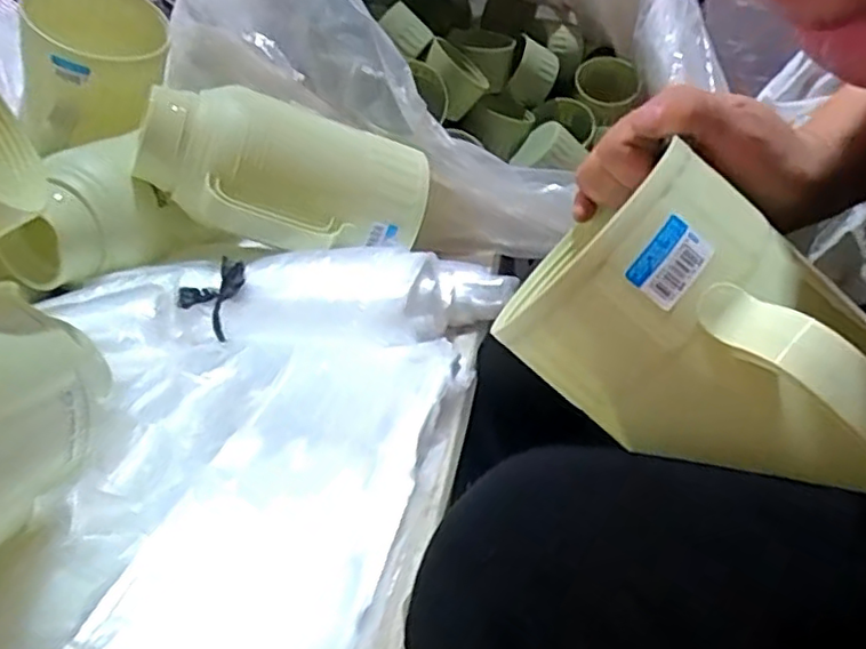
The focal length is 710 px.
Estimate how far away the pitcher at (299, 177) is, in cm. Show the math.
Edges: (140, 132), (422, 219)
True size ≈ 26.2 cm
Apparent size = sqrt((422 - 140)^2 + (219 - 132)^2) = 295 px
Depth = focal length * true size / apparent size = 710 * 26.2 / 295 = 63.1 cm
